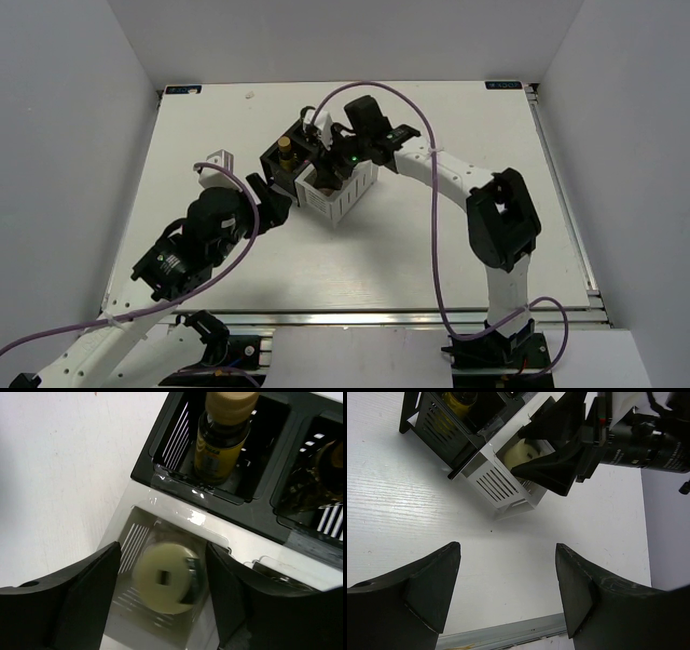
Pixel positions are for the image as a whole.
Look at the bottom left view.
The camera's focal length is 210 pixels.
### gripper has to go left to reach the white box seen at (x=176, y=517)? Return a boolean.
False

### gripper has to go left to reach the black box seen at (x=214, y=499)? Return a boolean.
False

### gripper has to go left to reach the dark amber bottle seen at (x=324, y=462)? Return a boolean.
False

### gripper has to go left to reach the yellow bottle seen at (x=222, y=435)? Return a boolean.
False

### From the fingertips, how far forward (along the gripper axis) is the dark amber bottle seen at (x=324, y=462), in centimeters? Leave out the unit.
3.1

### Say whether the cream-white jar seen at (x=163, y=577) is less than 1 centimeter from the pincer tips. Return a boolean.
False

